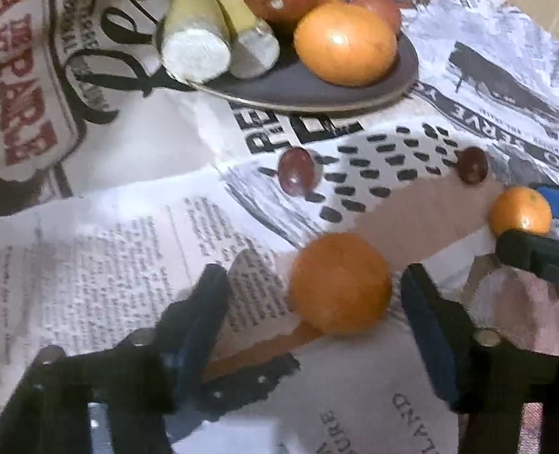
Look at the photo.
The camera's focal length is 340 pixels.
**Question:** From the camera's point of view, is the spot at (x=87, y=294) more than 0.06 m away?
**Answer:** Yes.

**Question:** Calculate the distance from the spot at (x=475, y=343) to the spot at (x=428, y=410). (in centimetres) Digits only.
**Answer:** 5.5

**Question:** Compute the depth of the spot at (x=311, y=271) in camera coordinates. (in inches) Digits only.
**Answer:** 4.6

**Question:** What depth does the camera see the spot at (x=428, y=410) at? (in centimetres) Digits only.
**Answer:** 10.7

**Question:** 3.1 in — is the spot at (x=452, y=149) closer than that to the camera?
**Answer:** No.

